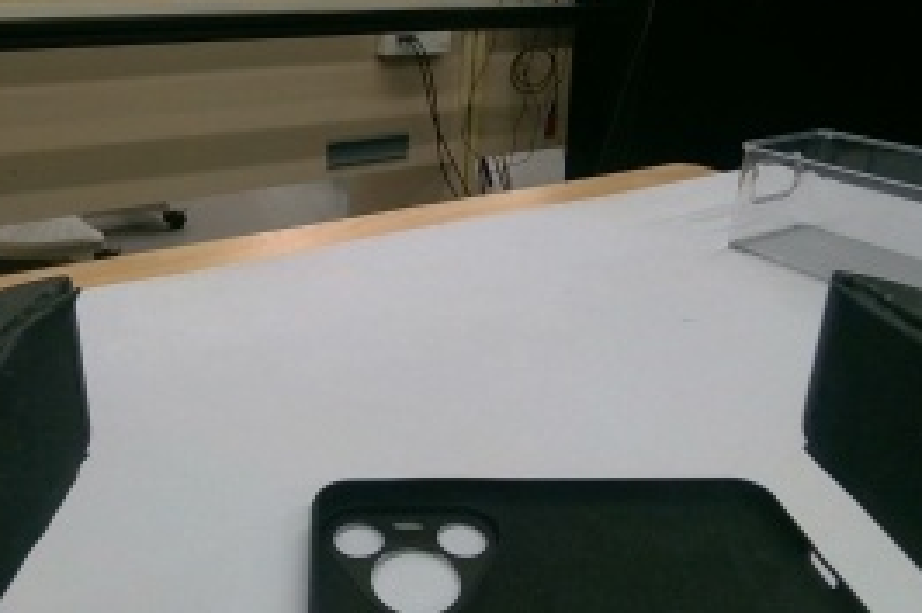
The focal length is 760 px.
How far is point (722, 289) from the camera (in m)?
0.46
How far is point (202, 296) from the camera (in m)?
0.44
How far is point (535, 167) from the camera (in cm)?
198.9
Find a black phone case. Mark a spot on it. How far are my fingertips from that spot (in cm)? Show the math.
Where the fingertips would meet: pixel (429, 306), depth ≈ 11.4 cm
Black phone case: pixel (636, 573), depth ≈ 24.6 cm
Forward = object depth - fingertip depth = 24.6 - 11.4 = 13.2 cm
Right of the fingertips ≈ 7.9 cm
Down from the fingertips ≈ 9.6 cm
Total distance = sqrt(forward^2 + right^2 + down^2) = sqrt(13.2^2 + 7.9^2 + 9.6^2) = 18.1 cm
